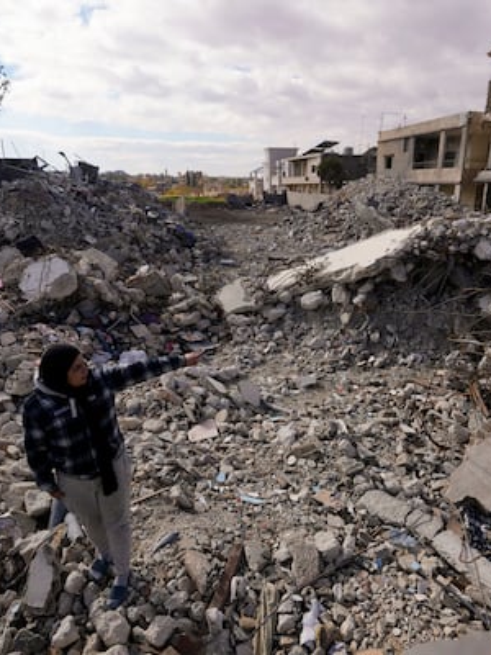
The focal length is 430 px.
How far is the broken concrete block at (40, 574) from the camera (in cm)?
223.0
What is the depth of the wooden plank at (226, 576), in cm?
234.8
